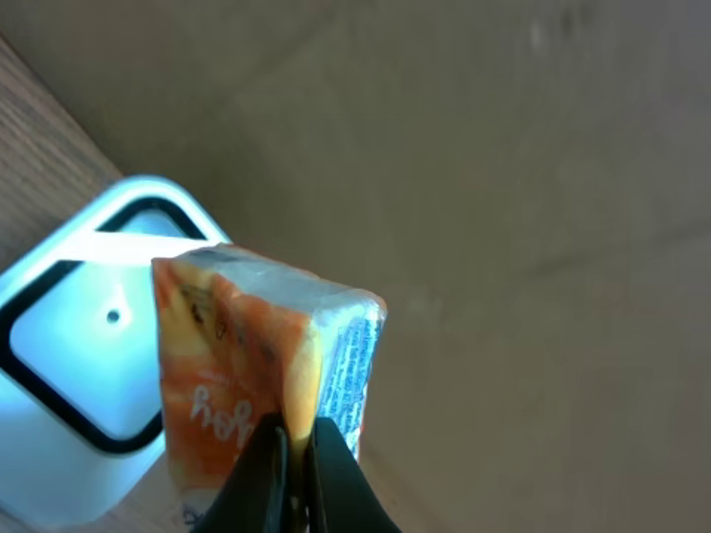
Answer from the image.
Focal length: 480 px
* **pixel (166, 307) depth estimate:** 10cm.
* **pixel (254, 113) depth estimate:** 23cm.
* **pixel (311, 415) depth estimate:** 9cm.
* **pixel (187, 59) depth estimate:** 22cm.
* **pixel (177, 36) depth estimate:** 22cm.
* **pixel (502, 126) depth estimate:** 20cm.
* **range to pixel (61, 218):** 23cm.
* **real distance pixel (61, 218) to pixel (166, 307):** 17cm.
